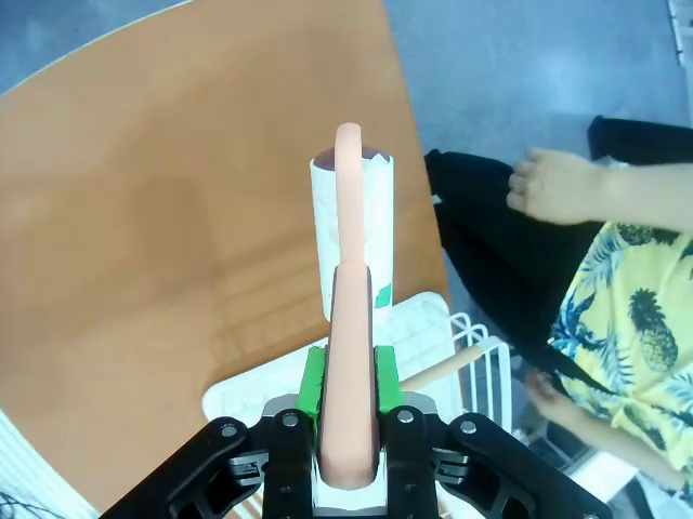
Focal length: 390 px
How big is the depth gap between the surface at x=611, y=151 and the surface at x=423, y=186? Tell me briefly. Answer: Looks like 1.033 metres.
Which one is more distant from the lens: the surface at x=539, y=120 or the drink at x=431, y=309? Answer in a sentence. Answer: No drink in view, so I can't say.
Any roll in view? (Y/N) Answer: Y
Give the pixel coordinates of a handle. Answer: x=349, y=358
